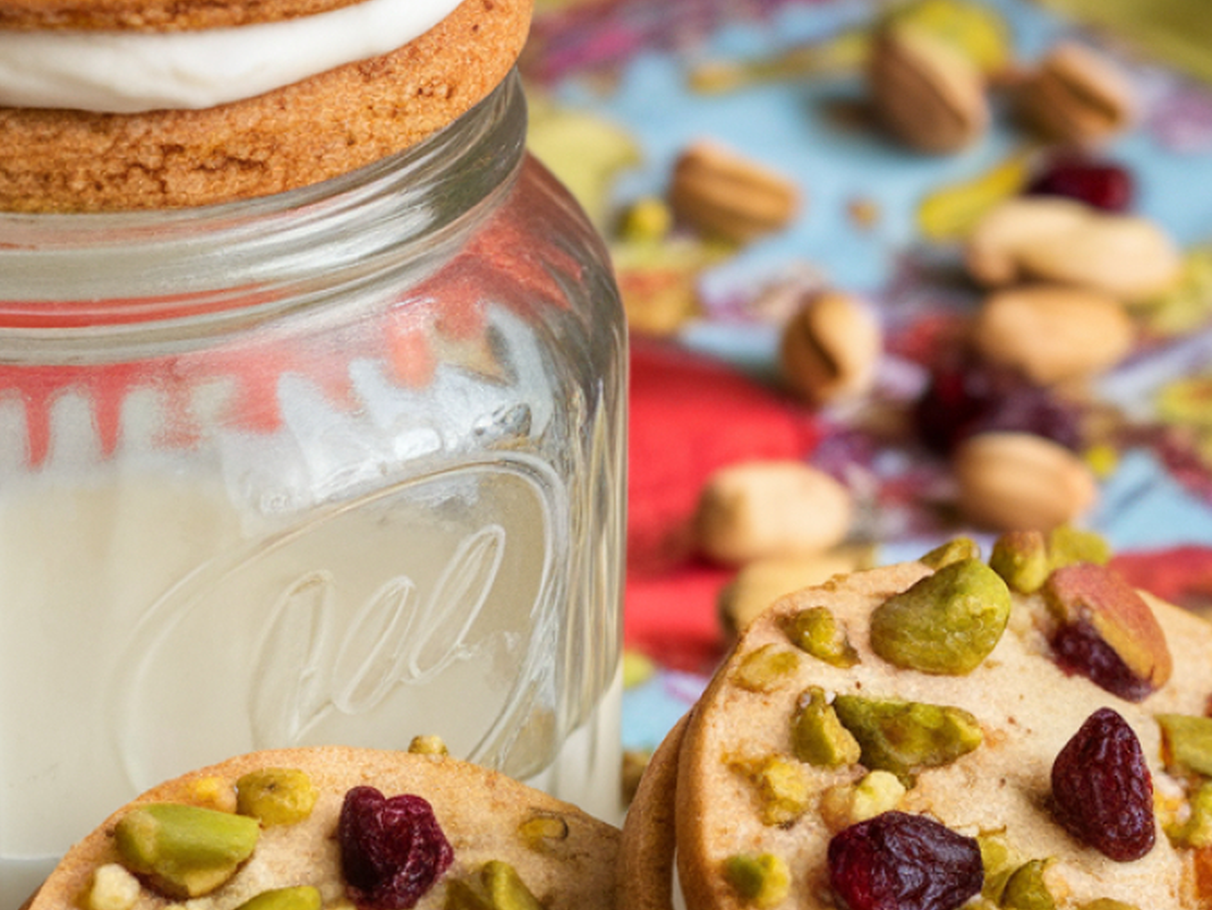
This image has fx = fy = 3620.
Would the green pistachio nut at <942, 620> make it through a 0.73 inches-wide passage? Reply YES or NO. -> YES
